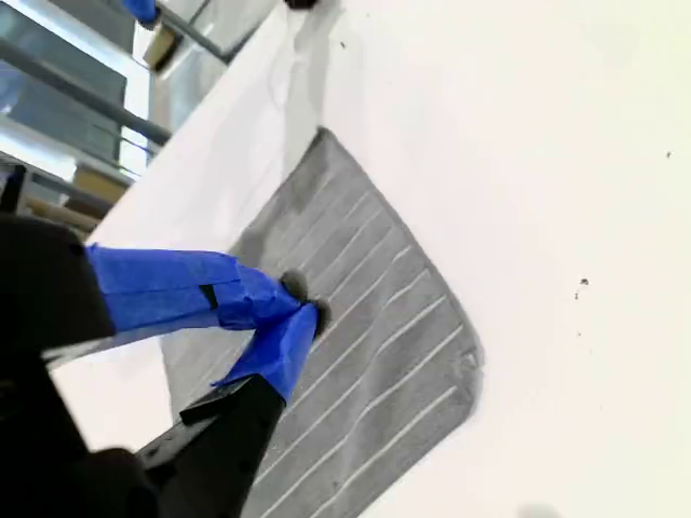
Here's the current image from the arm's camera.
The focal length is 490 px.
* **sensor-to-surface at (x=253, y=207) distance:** 45.6 cm
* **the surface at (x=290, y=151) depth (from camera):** 44.2 cm
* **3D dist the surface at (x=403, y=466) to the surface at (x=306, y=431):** 7.7 cm
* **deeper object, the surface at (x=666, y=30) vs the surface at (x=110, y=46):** the surface at (x=110, y=46)
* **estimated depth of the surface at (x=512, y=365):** 25.6 cm
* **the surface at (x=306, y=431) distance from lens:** 32.6 cm
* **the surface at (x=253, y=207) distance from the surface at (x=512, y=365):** 28.6 cm
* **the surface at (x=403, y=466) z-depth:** 27.8 cm
